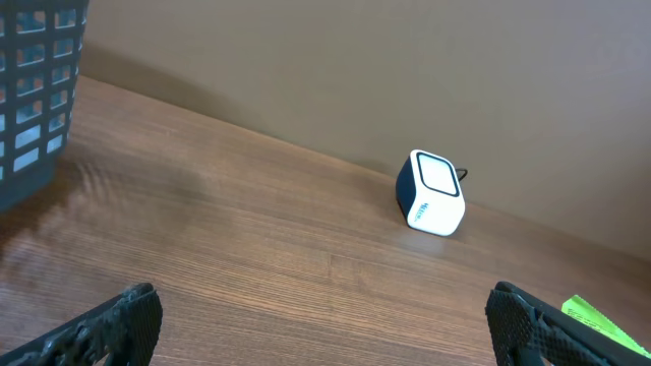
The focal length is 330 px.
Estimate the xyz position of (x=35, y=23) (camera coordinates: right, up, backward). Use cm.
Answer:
(-19.9, 10.9, -22.4)

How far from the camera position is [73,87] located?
29.4 cm

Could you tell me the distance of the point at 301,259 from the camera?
36.8 centimetres

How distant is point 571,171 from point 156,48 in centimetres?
81.9

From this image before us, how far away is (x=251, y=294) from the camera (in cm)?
30.5

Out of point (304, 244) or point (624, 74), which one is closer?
point (304, 244)

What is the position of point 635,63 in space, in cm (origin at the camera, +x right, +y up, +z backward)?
(53.1, 20.7, -56.3)

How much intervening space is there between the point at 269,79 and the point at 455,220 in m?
0.385

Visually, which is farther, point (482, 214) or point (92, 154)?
point (482, 214)

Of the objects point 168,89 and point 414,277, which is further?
point 168,89

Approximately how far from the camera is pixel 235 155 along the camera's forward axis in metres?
0.508

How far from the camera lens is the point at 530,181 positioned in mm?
685

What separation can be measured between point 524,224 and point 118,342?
79.9cm

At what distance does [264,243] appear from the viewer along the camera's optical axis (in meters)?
0.368

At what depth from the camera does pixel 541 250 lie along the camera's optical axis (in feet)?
2.081

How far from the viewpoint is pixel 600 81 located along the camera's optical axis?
0.578 meters

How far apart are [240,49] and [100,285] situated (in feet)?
1.358

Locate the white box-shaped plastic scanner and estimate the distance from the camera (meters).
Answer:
[432, 193], 0.501 meters
